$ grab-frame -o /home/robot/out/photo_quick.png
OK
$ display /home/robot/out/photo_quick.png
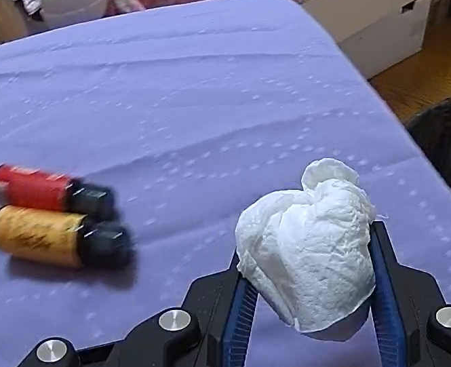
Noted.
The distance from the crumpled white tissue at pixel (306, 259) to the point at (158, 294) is 10 centimeters.
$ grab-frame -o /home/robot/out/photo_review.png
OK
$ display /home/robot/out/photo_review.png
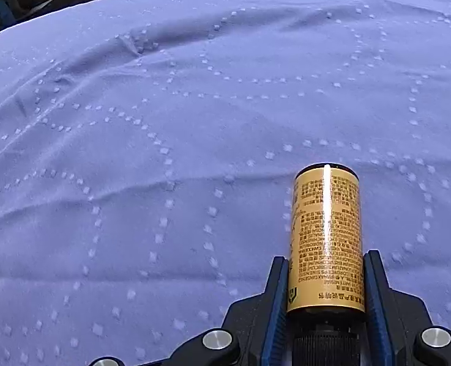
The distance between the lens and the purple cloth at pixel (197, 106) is 19 centimeters.
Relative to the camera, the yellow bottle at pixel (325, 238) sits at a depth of 11 centimeters.
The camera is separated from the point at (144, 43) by 24 centimeters.
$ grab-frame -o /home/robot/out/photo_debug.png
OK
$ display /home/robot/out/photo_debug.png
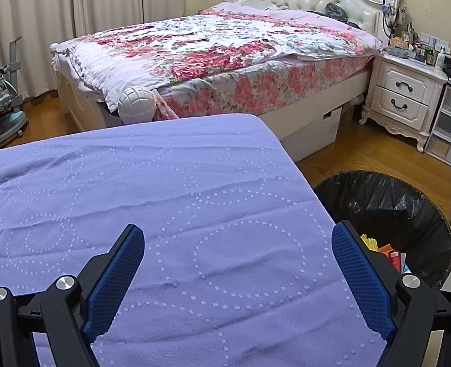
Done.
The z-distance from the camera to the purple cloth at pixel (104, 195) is 31 centimeters.
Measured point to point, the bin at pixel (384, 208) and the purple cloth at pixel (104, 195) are 46 centimeters apart.
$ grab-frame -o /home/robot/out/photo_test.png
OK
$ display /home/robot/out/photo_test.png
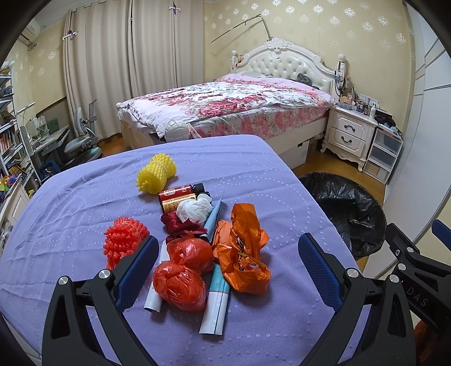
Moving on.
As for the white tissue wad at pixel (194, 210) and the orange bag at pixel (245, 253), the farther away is the white tissue wad.
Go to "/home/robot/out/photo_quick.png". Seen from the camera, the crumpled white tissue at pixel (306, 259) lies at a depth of 9 centimeters.
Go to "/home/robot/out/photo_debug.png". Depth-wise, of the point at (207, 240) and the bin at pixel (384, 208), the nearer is the point at (207, 240).
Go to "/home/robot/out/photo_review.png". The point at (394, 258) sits 12 centimeters from the camera.
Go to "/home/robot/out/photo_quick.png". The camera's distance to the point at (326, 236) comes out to 9 centimeters.
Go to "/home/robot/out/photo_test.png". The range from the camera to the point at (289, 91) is 133 centimeters.
